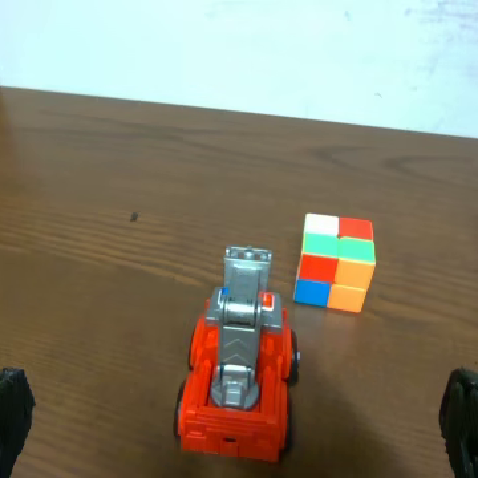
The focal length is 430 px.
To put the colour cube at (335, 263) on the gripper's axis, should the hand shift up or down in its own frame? Down.
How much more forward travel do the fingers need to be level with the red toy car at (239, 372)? 3.6 in.
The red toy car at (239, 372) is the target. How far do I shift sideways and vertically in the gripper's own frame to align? Right by 0.2 in, down by 3.1 in.
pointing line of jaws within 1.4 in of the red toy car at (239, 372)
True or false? False.
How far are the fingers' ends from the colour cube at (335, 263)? 8.4 in.
